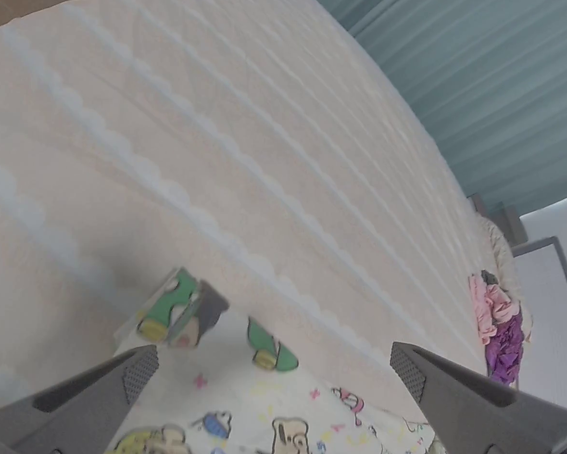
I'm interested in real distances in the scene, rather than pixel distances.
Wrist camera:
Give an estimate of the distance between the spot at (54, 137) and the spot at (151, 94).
About 9.3 cm.
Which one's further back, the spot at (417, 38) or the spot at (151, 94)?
The spot at (417, 38).
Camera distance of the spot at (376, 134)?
About 51.3 cm.
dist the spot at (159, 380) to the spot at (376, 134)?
About 56.2 cm.
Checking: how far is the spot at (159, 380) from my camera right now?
About 10.8 cm.
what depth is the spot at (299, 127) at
About 31.8 cm.
